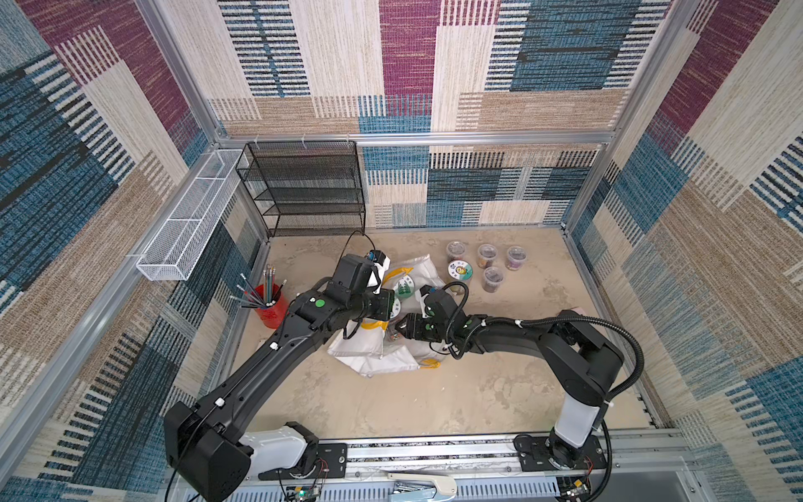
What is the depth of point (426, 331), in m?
0.802
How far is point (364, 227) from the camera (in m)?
1.131
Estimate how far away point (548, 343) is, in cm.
50.3
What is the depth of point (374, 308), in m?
0.655
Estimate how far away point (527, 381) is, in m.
0.862
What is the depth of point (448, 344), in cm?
71.1
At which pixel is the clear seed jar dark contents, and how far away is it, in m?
(516, 255), 1.076 m
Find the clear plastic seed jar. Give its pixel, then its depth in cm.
(457, 248), 110.1 cm
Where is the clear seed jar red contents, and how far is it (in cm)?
(487, 251), 108.6 cm
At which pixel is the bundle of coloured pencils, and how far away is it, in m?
(269, 272), 0.909 m
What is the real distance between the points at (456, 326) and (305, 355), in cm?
35.4
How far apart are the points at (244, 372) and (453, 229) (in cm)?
96.0
